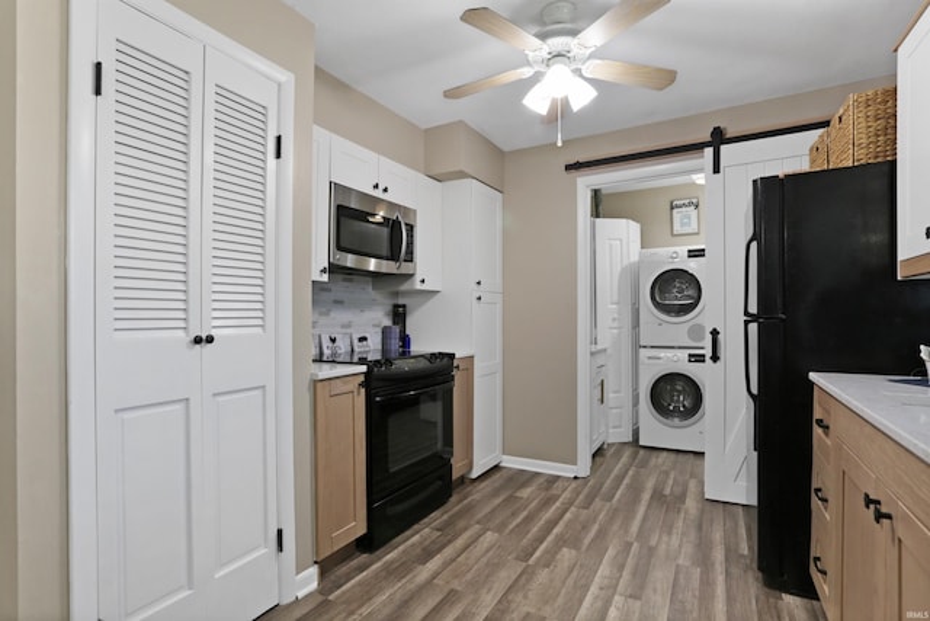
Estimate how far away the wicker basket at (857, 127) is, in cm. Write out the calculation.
Endpoints: (862, 91), (861, 164)
Physical size ≈ 29.0 cm
Size in pixels = √((862 - 861)² + (164 - 91)²) = 73 px
Focal length ≈ 480 px
Depth = focal length × physical size / size in pixels = 480 × 29.0 / 73 = 190.7 cm
